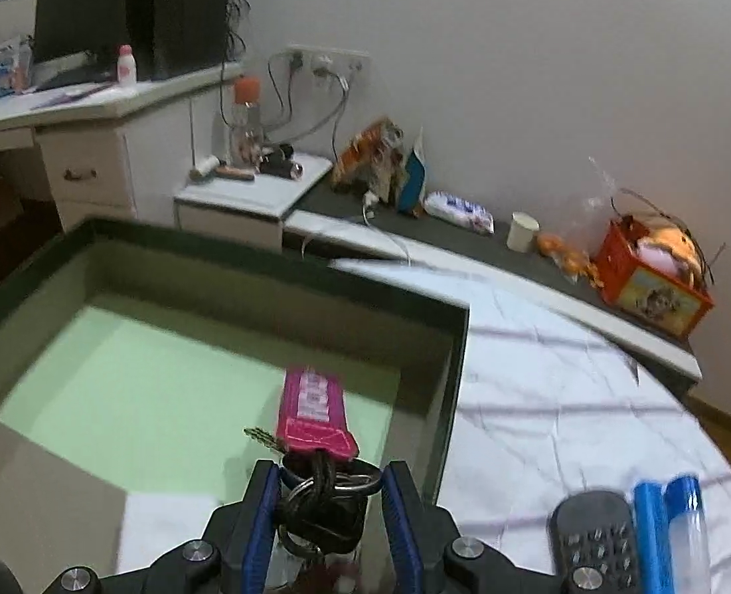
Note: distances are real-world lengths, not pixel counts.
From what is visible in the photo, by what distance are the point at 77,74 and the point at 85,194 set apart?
1.981ft

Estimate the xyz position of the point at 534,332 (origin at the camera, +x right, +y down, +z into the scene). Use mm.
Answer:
(124, 22, 284)

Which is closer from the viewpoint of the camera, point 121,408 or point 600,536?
point 600,536

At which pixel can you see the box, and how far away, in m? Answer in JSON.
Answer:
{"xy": [450, 381], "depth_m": 0.166}

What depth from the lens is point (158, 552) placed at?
0.110 metres

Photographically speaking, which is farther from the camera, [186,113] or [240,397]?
[186,113]

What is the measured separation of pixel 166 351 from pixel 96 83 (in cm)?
108.2

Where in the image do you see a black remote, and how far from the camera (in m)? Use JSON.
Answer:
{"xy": [599, 547], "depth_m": 0.147}

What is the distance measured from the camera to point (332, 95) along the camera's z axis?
42.99 inches

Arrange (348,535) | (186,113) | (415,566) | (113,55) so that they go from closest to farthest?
(415,566)
(348,535)
(186,113)
(113,55)

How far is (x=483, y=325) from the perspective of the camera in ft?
0.909

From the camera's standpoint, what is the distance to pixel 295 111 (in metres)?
1.146

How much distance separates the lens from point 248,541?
2.81 inches

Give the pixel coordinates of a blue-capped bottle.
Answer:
(691, 558)

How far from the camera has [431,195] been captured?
1.153 metres

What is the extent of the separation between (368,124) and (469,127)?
0.934 feet

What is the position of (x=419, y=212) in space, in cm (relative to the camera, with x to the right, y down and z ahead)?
(14.9, -23.4, 110.4)

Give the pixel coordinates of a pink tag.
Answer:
(314, 411)

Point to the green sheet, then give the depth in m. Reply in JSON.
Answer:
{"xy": [151, 395], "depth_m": 0.188}

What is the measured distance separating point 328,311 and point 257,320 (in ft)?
0.146

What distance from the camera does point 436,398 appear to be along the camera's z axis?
0.187m

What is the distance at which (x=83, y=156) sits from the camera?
2.431 feet
